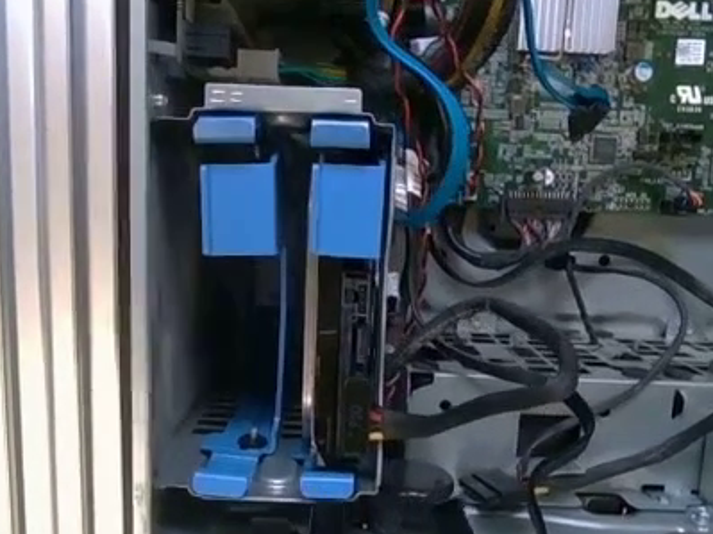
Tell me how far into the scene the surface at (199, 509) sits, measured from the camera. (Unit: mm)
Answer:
210 mm
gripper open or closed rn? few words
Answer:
Can't tell, no jaws clearly visible
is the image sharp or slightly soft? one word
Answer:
Soft
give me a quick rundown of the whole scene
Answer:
Looking into an open Dell computer chassis. A metal drive cage with blue plastic caddies sits left of center, with a drive in the right slot and the left slot looking empty of a drive. A green board is at the upper right, and black, blue and red cables run through the case.
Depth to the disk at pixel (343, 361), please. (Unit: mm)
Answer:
212 mm
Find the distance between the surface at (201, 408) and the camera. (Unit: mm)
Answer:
284 mm
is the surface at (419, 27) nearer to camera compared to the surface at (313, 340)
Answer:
Nope
